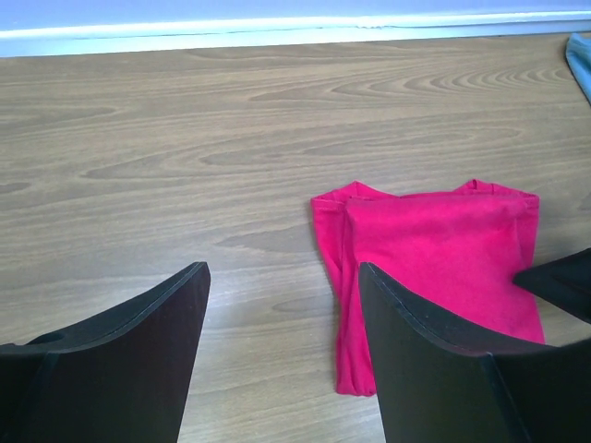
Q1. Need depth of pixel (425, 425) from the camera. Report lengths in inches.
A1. Looks like 3.0 in.

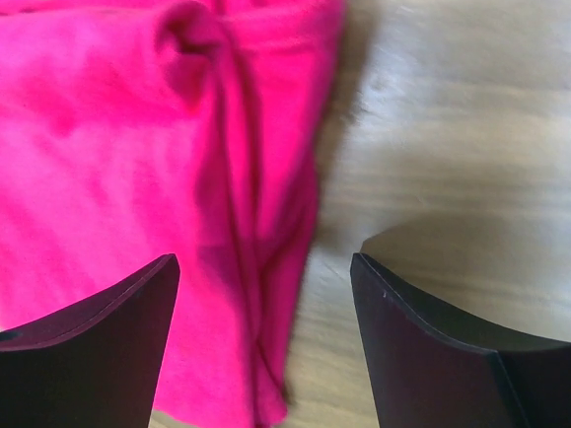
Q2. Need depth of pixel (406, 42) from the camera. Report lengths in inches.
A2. Looks like 4.9 in.

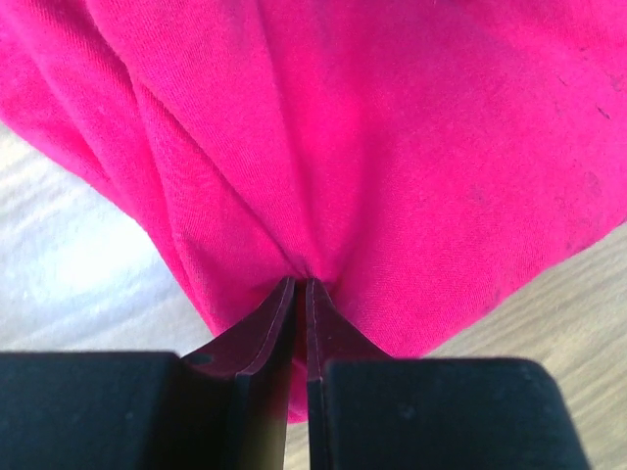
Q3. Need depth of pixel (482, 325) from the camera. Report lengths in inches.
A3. Looks like 6.9 in.

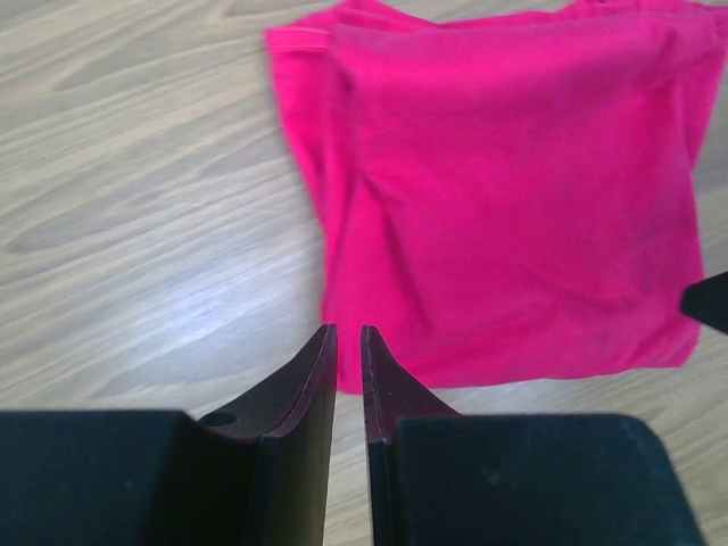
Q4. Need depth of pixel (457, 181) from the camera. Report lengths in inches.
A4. Looks like 9.1 in.

